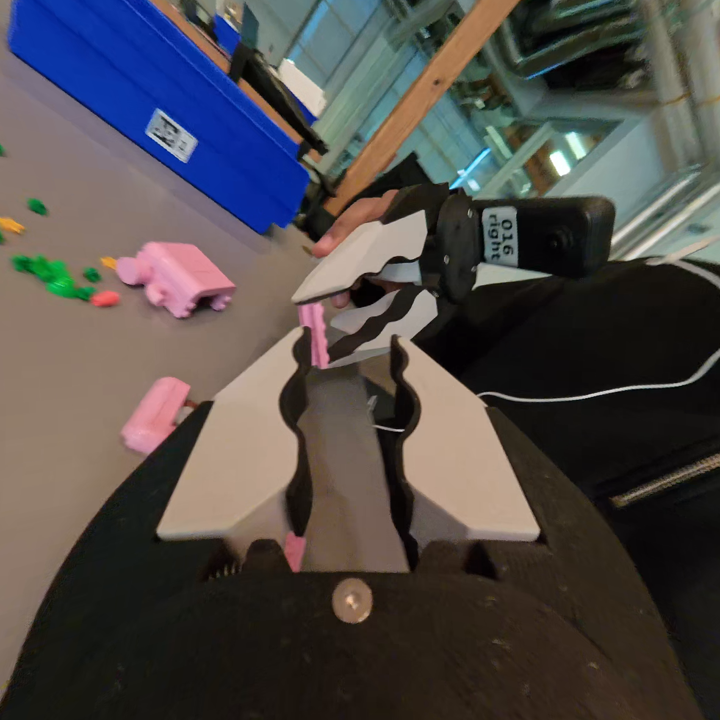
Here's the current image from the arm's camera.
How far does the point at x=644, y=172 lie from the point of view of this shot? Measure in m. 2.679 metres
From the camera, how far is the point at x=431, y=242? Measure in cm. 22.2 centimetres
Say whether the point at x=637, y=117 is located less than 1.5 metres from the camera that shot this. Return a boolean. false
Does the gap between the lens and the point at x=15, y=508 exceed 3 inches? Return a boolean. true
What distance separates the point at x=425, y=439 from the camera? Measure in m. 0.082 metres
